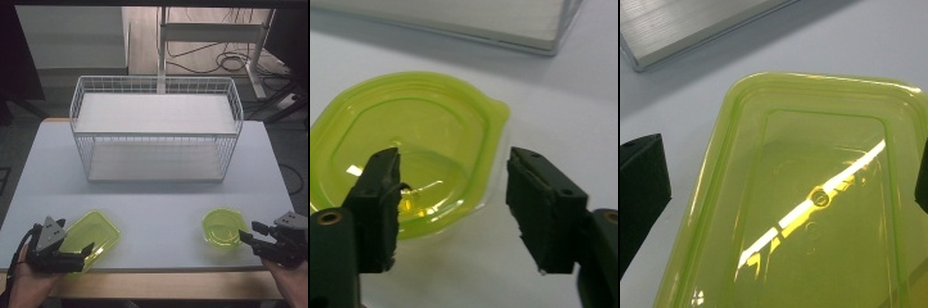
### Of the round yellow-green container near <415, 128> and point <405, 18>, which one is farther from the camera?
Point <405, 18> lies farther out.

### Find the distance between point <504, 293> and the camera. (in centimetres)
Estimated at 15.4 centimetres.

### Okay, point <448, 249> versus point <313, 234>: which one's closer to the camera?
Looks like point <313, 234>.

